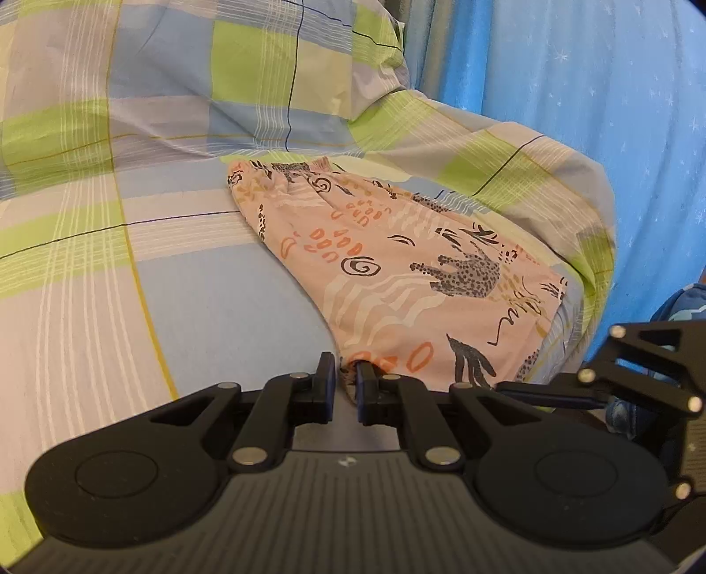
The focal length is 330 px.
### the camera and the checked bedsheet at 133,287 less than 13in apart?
Yep.

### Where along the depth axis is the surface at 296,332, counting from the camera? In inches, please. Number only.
7.4

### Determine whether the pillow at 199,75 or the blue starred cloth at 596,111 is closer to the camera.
pillow

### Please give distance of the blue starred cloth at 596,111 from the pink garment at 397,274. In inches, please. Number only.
26.7

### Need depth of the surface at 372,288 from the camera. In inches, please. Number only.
8.8

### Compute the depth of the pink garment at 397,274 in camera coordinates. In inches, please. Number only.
9.8

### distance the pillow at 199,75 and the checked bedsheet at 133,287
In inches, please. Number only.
15.5

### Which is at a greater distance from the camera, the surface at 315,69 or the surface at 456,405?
surface at 315,69

